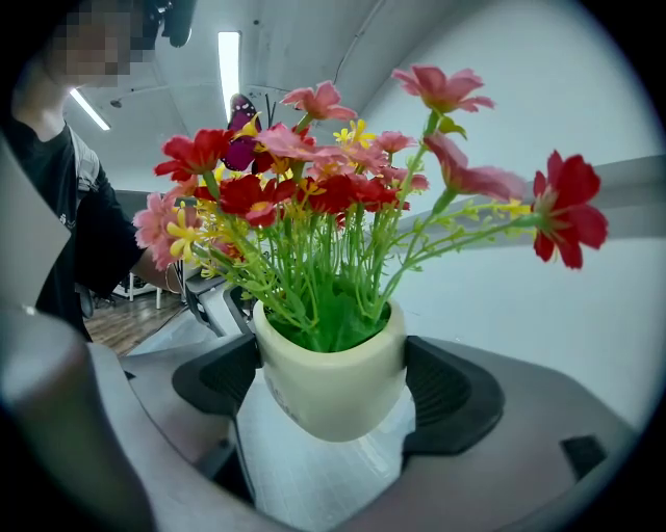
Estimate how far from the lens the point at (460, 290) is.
56.0 centimetres

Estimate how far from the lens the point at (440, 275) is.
66.7 centimetres

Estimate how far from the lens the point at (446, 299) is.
61.3 centimetres

